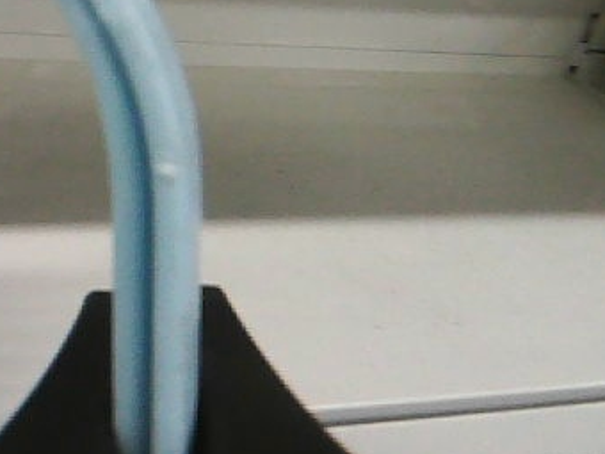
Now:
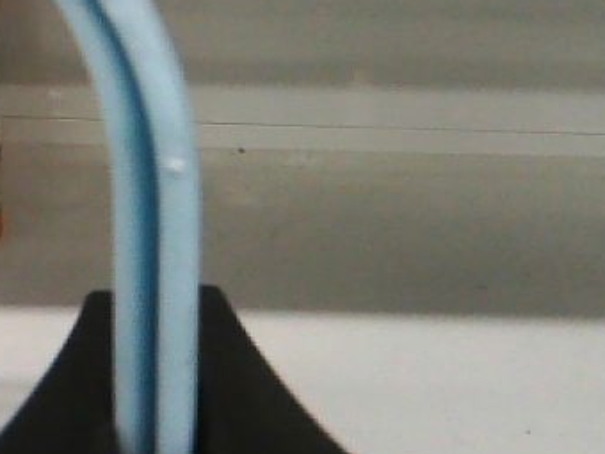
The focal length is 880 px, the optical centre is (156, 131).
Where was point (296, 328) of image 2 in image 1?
[9, 245]
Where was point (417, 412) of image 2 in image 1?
hidden
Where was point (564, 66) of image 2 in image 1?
out of view
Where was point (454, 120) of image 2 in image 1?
[173, 33]
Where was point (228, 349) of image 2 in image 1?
on the gripper
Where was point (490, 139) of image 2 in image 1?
[205, 52]
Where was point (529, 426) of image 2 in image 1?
hidden
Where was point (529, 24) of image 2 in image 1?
out of view
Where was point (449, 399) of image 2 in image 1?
hidden
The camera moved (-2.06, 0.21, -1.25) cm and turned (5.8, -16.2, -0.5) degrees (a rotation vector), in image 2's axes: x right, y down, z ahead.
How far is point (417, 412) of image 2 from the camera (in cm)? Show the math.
Match in image 1: hidden, so can't triangulate
Depth by eye: about 40.3 cm
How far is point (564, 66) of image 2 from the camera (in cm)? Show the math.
Match in image 1: out of view, so can't triangulate
Depth by eye: about 63.0 cm
